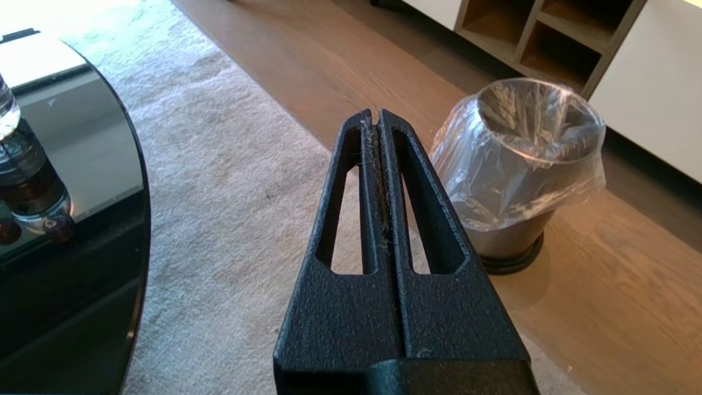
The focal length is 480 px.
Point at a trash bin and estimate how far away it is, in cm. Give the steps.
Pixel: (505, 186)
Opposite edges: (485, 88), (554, 211)
Size in the image = √((554 − 485)² + (211 − 88)²) = 141 px
Actual size ≈ 21.8 cm
Distance from the camera = focal length × actual size / size in the image = 480 × 21.8 / 141 = 74.2 cm
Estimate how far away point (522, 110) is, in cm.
79.5
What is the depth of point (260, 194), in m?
0.996
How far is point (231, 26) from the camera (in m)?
1.412
